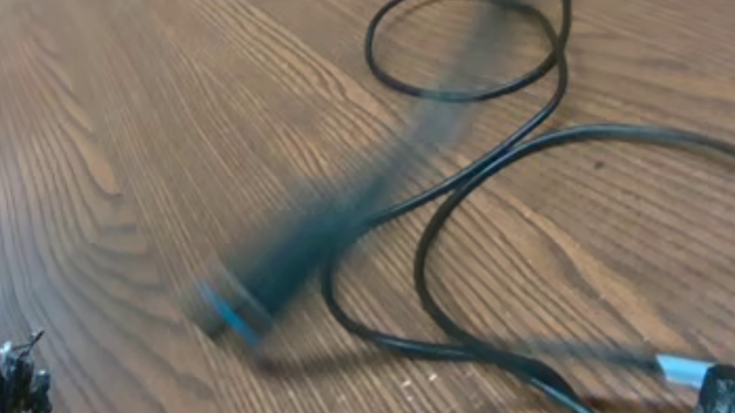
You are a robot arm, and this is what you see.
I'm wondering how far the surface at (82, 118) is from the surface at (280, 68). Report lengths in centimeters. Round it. ~17 cm
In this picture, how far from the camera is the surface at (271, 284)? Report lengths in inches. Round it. ~13 in
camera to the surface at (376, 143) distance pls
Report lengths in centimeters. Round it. ~39 cm
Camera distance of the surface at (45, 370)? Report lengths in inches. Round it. ~14 in
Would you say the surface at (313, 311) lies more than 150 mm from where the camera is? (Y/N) Y
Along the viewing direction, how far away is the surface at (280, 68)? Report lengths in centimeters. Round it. ~48 cm
